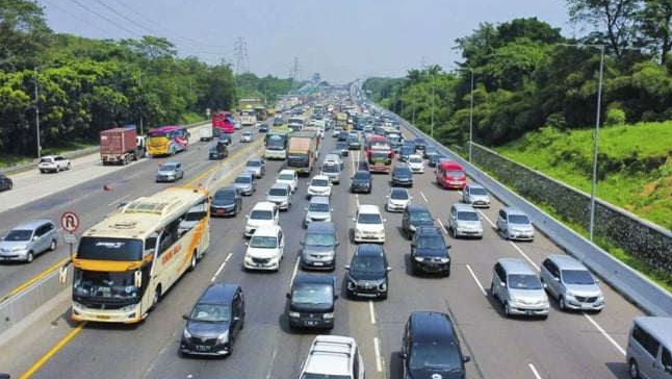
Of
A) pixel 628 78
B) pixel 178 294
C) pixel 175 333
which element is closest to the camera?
pixel 175 333

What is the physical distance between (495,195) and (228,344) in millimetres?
34361

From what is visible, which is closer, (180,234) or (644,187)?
(180,234)

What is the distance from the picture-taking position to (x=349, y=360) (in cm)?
1583

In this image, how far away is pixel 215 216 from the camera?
40.0 meters

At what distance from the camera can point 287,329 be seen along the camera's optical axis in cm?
2175

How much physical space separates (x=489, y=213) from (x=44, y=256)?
2599 centimetres

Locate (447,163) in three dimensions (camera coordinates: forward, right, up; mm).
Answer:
(54139, 8861, 2018)

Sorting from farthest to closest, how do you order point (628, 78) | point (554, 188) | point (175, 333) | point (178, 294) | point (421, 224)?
point (628, 78) > point (554, 188) > point (421, 224) > point (178, 294) > point (175, 333)

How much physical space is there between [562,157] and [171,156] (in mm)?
40047

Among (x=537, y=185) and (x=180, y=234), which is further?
(x=537, y=185)

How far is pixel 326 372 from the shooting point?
1538cm

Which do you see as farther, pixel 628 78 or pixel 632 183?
pixel 628 78

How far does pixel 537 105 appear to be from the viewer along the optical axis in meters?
67.5

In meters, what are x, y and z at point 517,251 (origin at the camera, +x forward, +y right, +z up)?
(33.60, 8.93, -3.05)

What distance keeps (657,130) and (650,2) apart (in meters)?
16.9

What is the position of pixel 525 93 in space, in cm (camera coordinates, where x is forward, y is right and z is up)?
(7497, 2083, 1056)

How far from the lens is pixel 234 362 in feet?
61.9

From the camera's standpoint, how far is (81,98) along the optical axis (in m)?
78.8

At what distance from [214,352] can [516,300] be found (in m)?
10.4

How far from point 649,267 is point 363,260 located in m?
13.6

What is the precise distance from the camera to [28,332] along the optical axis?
21.0 metres

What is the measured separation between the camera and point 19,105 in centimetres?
6280
